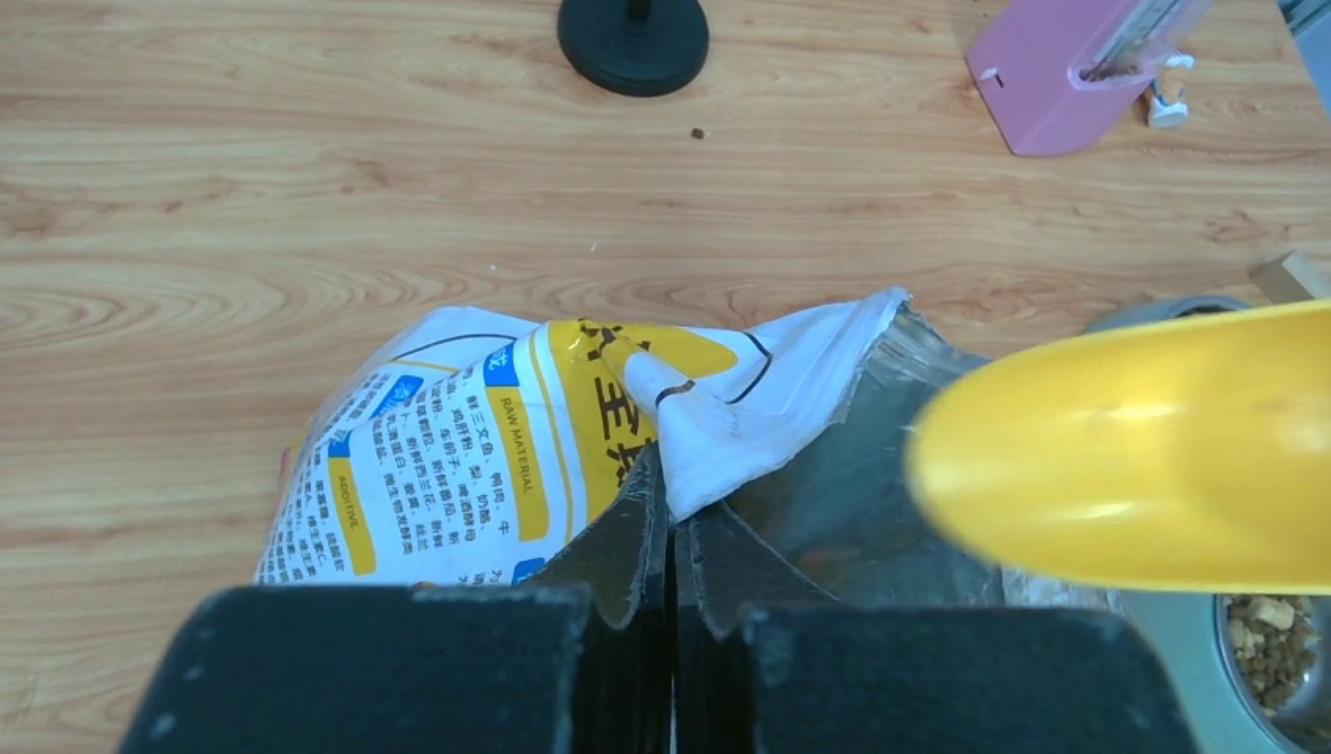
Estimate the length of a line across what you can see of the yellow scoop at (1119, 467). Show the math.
Actual span ≈ 6.0 cm
Opposite edges: (1119, 330), (1119, 586)
Span in the image = 586 − 330 = 256 px
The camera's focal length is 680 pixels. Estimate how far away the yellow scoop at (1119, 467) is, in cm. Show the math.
Depth = focal length × actual span ÷ span in the image = 680 × 6.0 ÷ 256 = 15.9 cm
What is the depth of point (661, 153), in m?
0.470
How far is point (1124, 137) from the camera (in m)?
0.557
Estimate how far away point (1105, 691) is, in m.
0.033
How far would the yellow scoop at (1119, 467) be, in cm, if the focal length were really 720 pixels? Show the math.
Depth = focal length × actual span ÷ span in the image = 720 × 6.0 ÷ 256 = 16.9 cm
